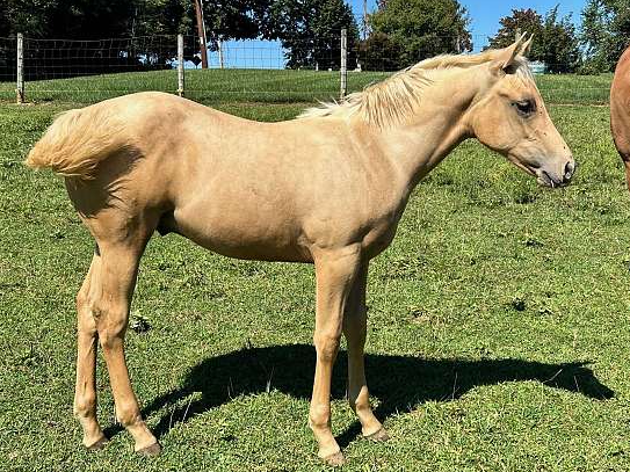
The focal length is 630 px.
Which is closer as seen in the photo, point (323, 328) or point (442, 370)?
point (323, 328)

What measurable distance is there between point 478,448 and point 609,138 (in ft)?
30.0

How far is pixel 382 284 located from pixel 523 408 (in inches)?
90.6

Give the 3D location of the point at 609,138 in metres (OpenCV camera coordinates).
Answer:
(5.22, -1.73, 10.99)

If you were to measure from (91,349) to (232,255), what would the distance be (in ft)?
3.21

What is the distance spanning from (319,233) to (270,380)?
1.48 meters

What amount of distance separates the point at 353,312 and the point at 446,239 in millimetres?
3873

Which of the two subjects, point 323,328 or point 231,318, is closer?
point 323,328

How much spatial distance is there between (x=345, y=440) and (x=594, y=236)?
5.05 m

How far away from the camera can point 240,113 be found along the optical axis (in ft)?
41.3

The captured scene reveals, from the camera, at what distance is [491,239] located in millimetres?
7262

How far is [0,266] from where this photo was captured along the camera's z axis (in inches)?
240

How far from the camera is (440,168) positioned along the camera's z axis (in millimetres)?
10036

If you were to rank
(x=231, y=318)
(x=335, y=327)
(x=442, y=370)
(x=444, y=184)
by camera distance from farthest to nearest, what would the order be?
(x=444, y=184) > (x=231, y=318) > (x=442, y=370) > (x=335, y=327)

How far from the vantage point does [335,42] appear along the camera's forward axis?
42.0 meters

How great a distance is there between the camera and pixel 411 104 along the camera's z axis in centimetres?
331

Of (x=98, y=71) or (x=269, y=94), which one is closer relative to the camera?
(x=269, y=94)

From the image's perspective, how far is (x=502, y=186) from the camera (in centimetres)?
929

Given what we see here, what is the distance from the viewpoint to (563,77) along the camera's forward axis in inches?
899

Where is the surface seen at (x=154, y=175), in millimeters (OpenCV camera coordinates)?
(-782, -295, 3075)

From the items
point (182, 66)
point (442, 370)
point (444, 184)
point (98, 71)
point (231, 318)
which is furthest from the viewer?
point (98, 71)

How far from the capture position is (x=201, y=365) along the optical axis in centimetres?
441

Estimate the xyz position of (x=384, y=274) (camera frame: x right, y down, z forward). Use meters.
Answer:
(0.69, 0.38, 6.22)
